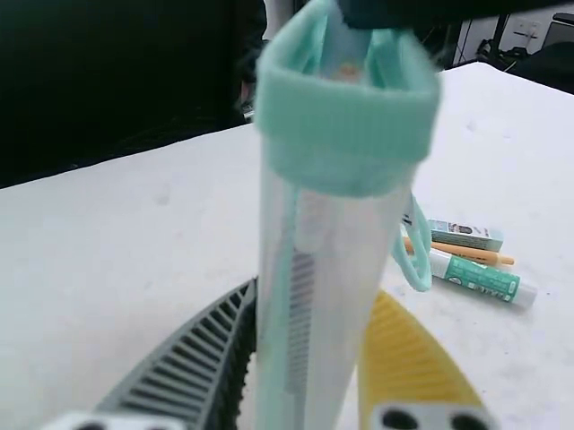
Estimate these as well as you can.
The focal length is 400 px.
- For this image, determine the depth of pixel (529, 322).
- 268 millimetres.
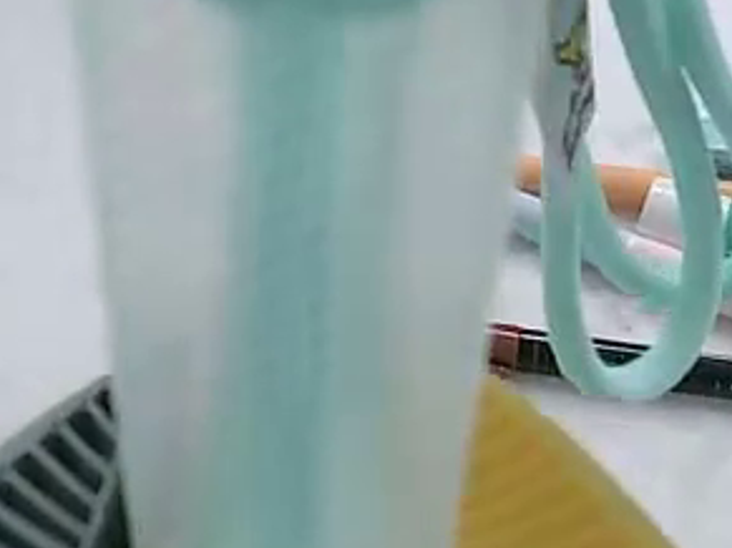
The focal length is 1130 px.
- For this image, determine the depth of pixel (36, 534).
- 116 millimetres.
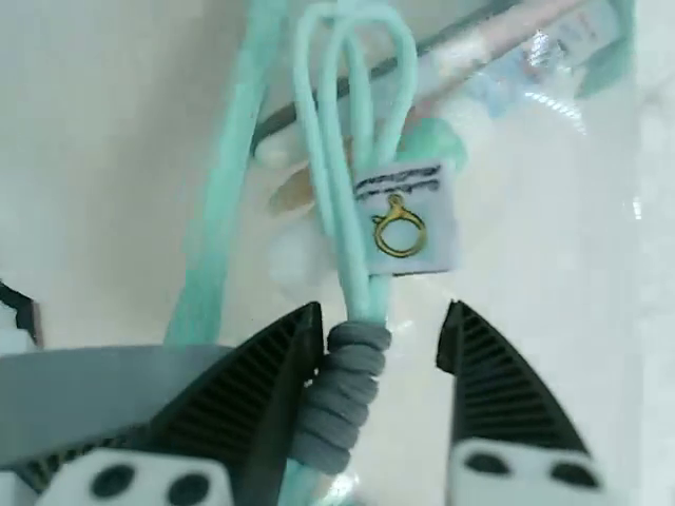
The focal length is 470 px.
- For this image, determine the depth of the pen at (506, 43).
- 185 millimetres.
